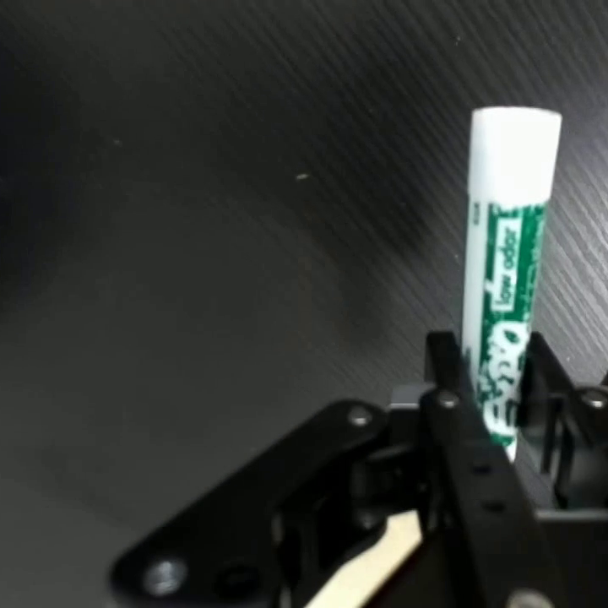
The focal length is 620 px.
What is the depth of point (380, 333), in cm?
22.1
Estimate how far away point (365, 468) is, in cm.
11.6
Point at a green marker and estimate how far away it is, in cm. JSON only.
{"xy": [513, 132], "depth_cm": 12.9}
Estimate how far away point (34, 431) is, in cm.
24.3
